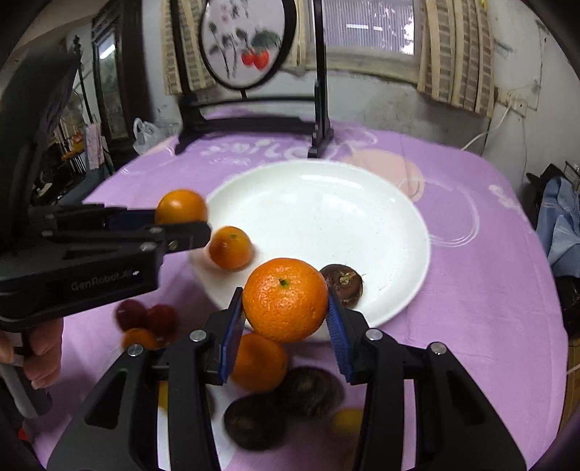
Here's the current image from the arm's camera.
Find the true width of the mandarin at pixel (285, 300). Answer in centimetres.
about 4.1 centimeters

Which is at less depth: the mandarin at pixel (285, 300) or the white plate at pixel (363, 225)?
the mandarin

